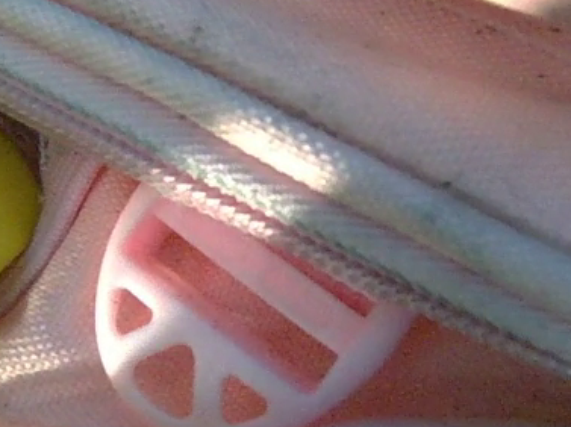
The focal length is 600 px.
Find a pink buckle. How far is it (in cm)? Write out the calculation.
Pixel: (230, 330)
Endpoints: (97, 285), (342, 401)
Size in the image = sqrt((342 - 97)**2 + (401 - 285)**2) = 271 px
True size ~ 3.3 cm
Depth = focal length * true size / size in the image = 600 * 3.3 / 271 = 7.3 cm
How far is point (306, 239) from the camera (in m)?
0.067
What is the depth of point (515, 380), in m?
0.069
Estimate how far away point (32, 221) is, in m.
0.075
